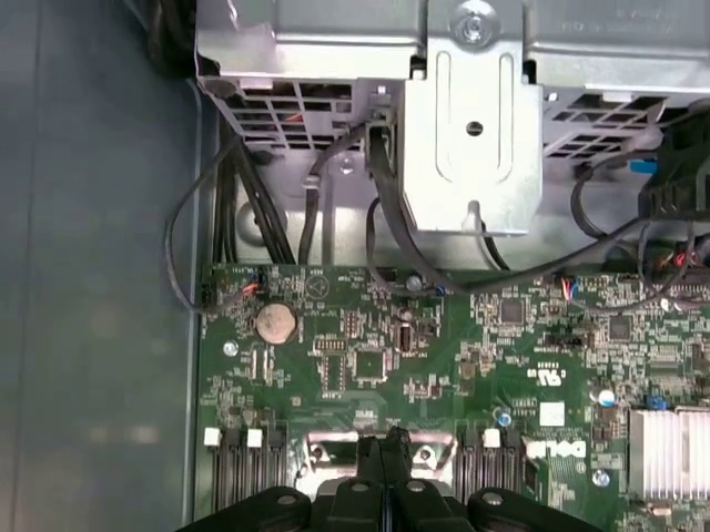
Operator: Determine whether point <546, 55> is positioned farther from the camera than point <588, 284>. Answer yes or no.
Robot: no
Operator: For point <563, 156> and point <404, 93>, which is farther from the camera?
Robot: point <563, 156>
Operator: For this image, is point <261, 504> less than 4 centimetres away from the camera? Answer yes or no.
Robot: no
